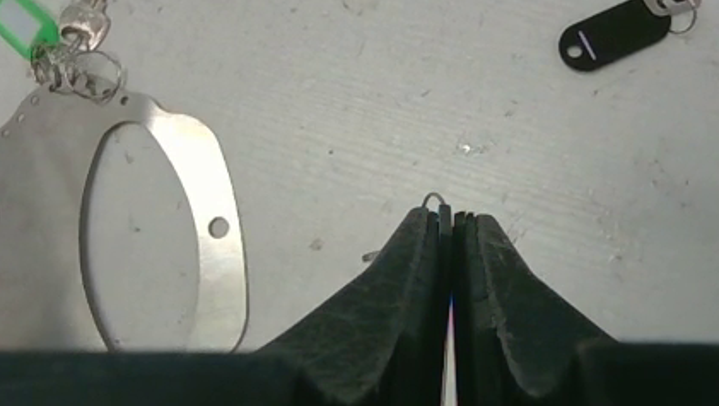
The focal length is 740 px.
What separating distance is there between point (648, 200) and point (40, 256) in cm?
26.0

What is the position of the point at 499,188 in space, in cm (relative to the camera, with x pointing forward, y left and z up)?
(29.8, -5.7, 0.6)

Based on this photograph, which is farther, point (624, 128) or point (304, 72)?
point (304, 72)

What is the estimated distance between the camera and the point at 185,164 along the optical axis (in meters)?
0.335

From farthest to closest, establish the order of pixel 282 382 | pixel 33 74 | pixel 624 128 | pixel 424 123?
1. pixel 33 74
2. pixel 424 123
3. pixel 624 128
4. pixel 282 382

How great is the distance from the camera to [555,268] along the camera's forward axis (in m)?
0.288

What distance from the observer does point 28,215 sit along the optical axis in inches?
13.82

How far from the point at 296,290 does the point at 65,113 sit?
138 mm

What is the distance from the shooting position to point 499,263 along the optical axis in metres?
0.108

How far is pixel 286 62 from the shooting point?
12.99 inches

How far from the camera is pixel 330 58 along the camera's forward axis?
1.066 feet

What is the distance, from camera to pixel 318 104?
12.73 inches

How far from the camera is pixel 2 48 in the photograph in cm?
36.8

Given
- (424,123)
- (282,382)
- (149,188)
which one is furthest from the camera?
(149,188)

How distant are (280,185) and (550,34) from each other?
131mm

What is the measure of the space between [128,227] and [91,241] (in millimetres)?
18

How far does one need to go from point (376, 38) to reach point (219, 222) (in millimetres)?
103

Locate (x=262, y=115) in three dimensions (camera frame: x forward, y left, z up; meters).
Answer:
(0.329, 0.041, 0.039)

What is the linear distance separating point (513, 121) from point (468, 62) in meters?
0.033

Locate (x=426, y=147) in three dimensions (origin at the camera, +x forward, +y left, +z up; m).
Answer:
(0.308, -0.028, 0.023)

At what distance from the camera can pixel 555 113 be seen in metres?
0.296

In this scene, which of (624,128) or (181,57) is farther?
(181,57)

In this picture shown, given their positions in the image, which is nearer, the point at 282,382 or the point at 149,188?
the point at 282,382
